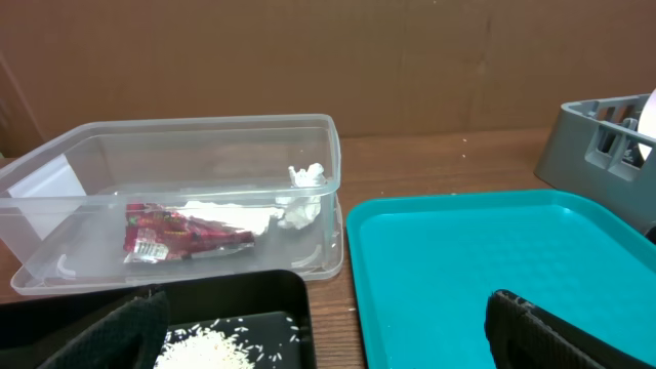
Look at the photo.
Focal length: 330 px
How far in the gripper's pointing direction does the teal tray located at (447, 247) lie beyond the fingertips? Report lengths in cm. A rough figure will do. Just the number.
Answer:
22
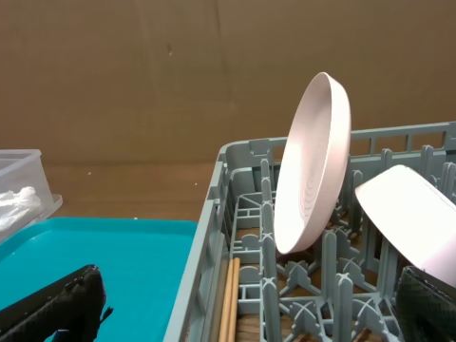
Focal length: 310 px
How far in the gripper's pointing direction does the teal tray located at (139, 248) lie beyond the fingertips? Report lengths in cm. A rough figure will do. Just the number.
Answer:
26
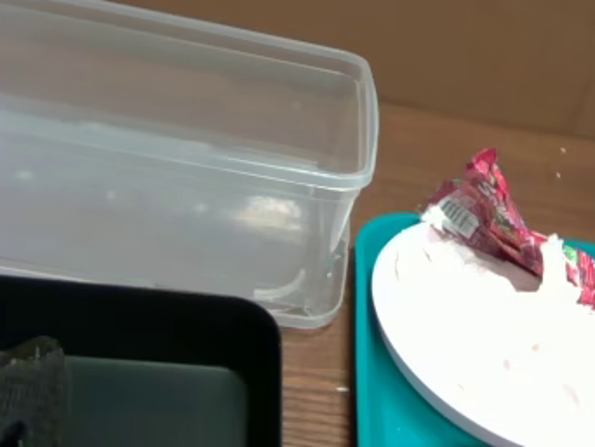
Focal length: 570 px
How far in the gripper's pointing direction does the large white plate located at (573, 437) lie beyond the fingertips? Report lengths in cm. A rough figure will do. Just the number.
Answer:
13
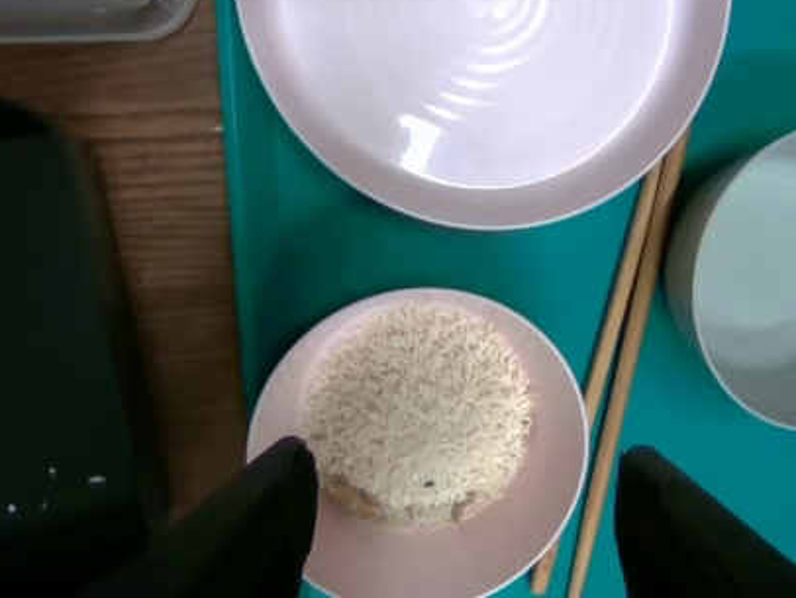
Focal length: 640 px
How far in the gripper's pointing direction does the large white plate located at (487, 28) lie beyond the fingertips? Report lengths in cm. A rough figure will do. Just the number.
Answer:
19
